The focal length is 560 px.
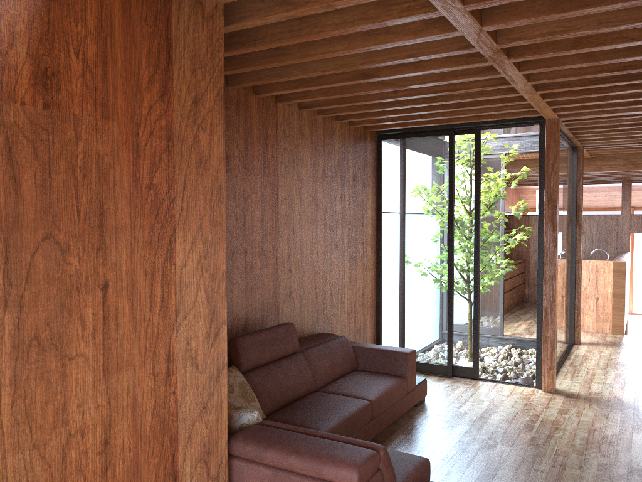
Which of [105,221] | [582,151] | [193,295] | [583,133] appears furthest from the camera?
[582,151]

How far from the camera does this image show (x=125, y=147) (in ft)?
5.83

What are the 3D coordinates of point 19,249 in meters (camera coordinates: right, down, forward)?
(-0.83, 0.01, 1.48)

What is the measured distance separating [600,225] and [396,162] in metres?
5.62

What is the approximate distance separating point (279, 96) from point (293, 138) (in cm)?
33

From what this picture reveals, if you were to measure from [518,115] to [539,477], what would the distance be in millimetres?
2748

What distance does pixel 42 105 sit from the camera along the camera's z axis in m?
1.53

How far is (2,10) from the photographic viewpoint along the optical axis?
4.70 ft

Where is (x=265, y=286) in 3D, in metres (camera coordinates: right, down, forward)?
(-0.45, 0.29, 3.87)

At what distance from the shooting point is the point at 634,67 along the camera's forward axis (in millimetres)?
3117

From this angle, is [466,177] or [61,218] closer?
[61,218]

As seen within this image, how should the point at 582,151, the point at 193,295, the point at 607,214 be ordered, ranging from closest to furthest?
the point at 193,295
the point at 582,151
the point at 607,214

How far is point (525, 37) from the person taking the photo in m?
2.60

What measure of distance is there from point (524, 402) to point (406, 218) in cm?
193

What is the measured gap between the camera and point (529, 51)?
286 centimetres

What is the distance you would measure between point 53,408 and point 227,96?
7.75 feet

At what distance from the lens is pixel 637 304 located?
36.3ft

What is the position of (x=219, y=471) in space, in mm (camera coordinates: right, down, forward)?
(-440, 901, 2205)

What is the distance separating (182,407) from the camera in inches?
79.5

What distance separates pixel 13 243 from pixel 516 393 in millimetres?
4196

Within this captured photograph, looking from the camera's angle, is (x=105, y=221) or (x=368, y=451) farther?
(x=368, y=451)

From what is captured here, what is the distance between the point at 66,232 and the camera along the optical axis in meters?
1.60

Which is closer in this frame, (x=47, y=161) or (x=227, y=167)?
(x=47, y=161)
